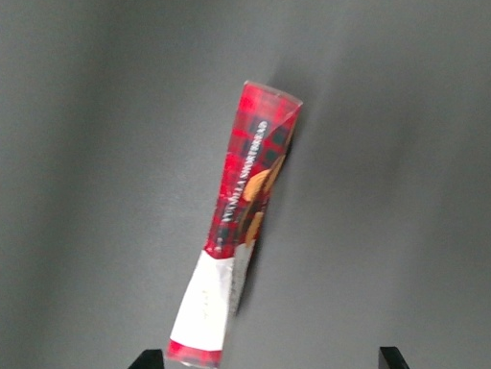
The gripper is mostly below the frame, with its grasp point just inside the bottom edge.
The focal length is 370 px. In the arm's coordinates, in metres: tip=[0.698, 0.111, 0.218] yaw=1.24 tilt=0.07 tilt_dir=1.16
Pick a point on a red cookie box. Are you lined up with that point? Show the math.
Red cookie box: at (237, 222)
Spot straight below the gripper: (268, 250)
Offset right in the image ≈ -0.020 m
Offset up in the image ≈ 0.043 m
Image right, in the arm's axes = (cos(yaw), sin(yaw)) = (cos(1.24), sin(1.24)) = (0.325, 0.946)
Image up, in the arm's axes = (-sin(yaw), cos(yaw)) = (-0.946, 0.325)
Move = offset right * image right + offset up * image up = -0.020 * (0.325, 0.946) + 0.043 * (-0.946, 0.325) = (-0.047, -0.005) m
Goal = tip + move = (0.698, 0.111) + (-0.047, -0.005) = (0.651, 0.106) m
Distance to move = sqrt((-0.047)^2 + (-0.005)^2) = 0.047 m
Lined up (within 0.02 m)? 0.047 >= 0.02, so no
